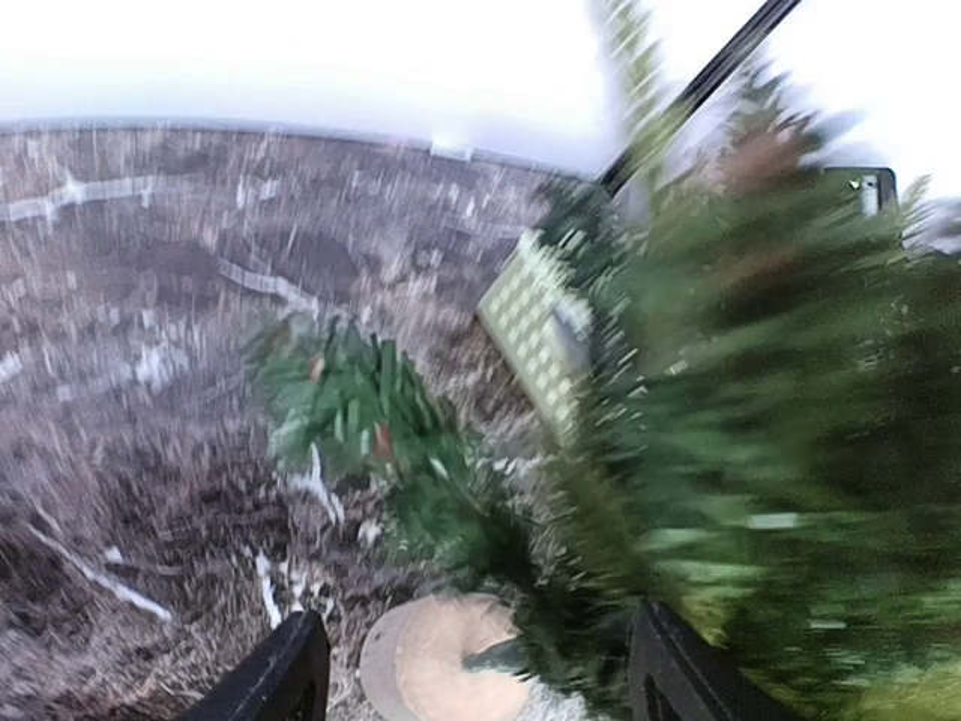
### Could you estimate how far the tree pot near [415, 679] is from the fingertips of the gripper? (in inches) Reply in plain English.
The gap between the jaw tips and the tree pot near [415, 679] is about 5.6 inches.

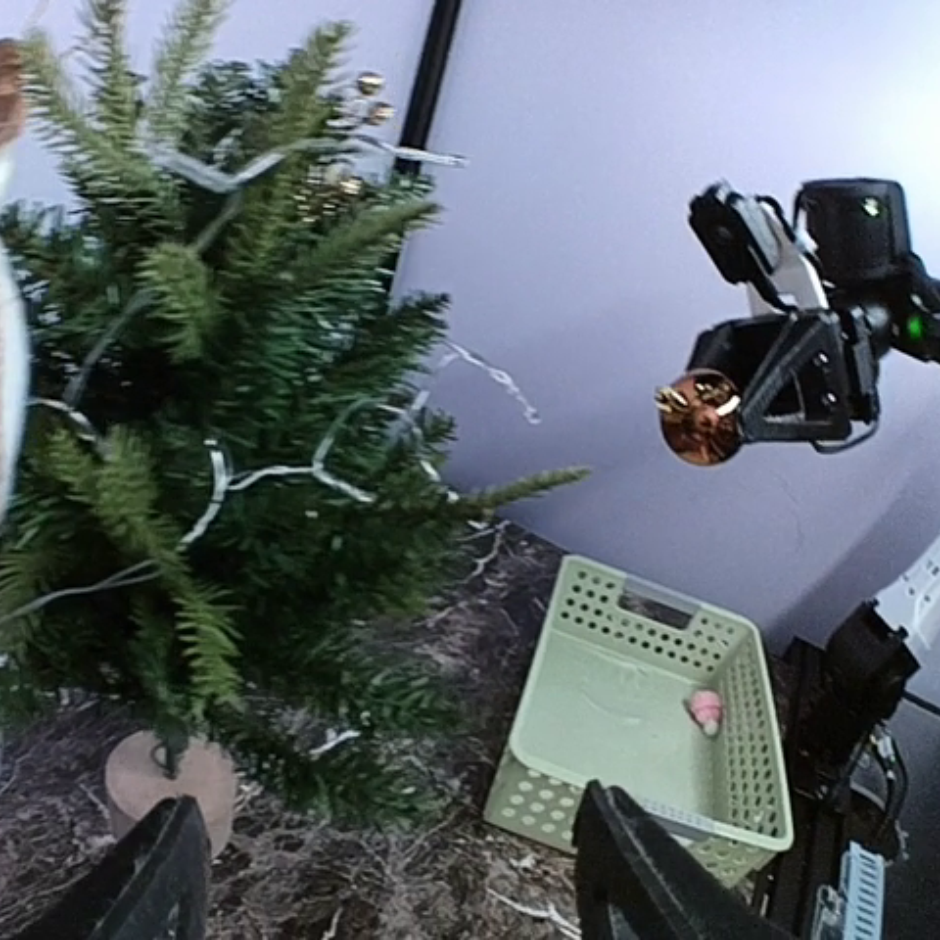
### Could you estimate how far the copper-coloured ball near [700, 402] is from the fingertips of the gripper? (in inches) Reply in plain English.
The gap between the jaw tips and the copper-coloured ball near [700, 402] is about 10.2 inches.

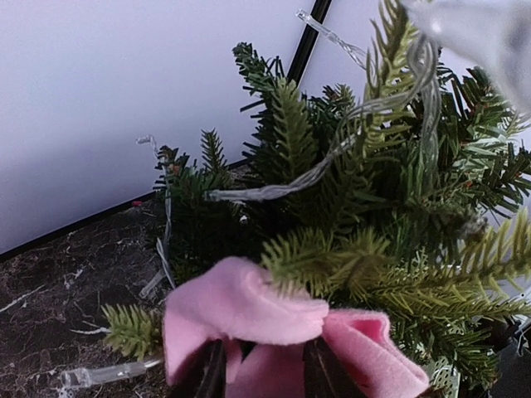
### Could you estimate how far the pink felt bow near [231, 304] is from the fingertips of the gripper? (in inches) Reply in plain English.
The gap between the jaw tips and the pink felt bow near [231, 304] is about 1.3 inches.

